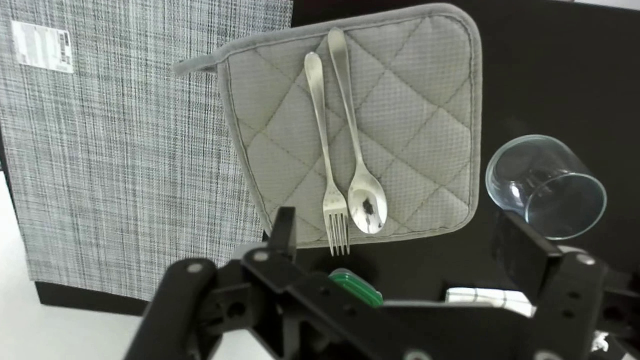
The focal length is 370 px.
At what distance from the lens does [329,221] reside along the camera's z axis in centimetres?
34.5

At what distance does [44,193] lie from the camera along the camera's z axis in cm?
48.1

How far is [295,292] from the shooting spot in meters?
0.091

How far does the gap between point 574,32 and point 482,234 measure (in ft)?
0.809

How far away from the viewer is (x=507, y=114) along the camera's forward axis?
0.409 metres

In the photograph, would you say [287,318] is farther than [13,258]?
No

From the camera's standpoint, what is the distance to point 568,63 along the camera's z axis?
384 mm

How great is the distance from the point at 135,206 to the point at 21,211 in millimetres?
159

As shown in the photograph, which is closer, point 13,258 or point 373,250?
point 373,250

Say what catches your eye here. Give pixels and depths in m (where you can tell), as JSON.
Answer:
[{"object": "grey quilted pot holder", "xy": [425, 135], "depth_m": 0.305}, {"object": "spoon", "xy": [368, 203], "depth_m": 0.308}, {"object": "fork", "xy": [320, 110], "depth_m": 0.297}, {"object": "clear glass", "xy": [545, 184]}]

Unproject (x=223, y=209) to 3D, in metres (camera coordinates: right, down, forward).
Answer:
(-0.130, 0.037, 0.479)

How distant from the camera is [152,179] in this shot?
0.464 metres

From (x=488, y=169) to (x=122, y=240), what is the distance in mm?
481

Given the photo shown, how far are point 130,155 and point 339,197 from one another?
11.10 inches

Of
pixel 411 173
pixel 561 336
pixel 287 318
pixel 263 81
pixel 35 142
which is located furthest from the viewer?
pixel 35 142

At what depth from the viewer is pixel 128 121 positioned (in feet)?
1.421

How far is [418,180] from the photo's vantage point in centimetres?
32.5

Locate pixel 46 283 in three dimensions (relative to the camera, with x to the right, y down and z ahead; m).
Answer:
(-0.413, 0.152, 0.551)
